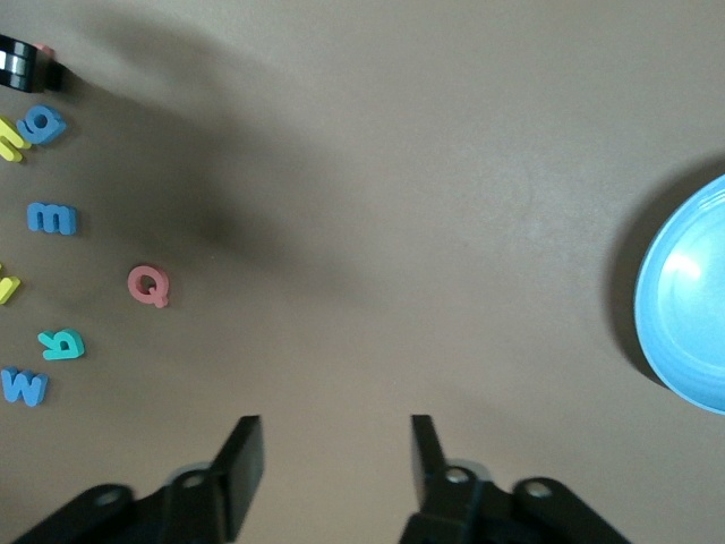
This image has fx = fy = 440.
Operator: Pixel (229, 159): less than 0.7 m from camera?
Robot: yes
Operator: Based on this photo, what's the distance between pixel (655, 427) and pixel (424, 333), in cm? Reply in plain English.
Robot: The vector from pixel (655, 427) to pixel (424, 333) has a length of 21.2 cm.
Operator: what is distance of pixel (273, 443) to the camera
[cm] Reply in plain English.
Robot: From where the picture was taken, pixel (273, 443) is about 40.0 cm away.
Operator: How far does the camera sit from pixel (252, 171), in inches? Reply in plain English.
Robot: Along the camera's viewing axis, pixel (252, 171) is 13.7 in out.
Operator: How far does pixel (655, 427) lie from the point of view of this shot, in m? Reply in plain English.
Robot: The camera sees pixel (655, 427) at a depth of 0.367 m.
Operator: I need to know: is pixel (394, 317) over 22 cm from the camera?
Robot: yes
